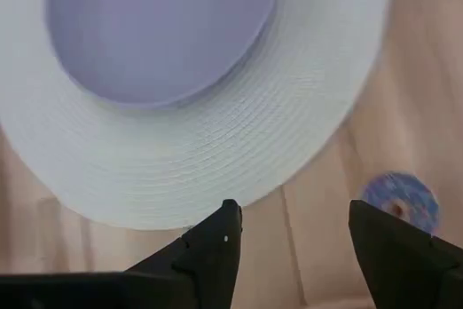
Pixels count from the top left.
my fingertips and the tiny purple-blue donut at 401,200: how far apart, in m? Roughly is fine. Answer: Estimated at 0.09 meters.
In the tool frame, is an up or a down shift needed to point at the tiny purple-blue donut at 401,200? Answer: Move down.
